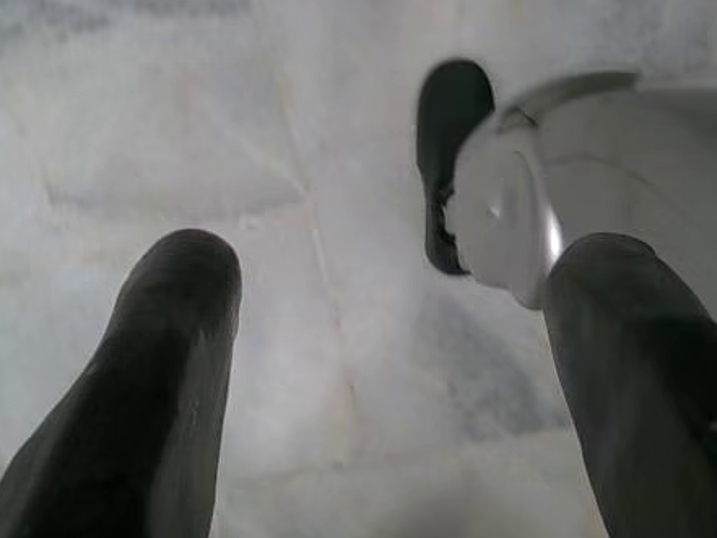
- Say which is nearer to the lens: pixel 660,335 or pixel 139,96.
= pixel 660,335
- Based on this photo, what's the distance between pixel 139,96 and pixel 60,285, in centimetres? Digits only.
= 20.0
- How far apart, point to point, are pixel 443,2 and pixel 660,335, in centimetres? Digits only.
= 54.3
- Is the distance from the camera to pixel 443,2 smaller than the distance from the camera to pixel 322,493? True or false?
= True.
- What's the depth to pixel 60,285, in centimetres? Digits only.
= 63.0
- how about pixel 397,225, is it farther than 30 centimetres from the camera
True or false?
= True.
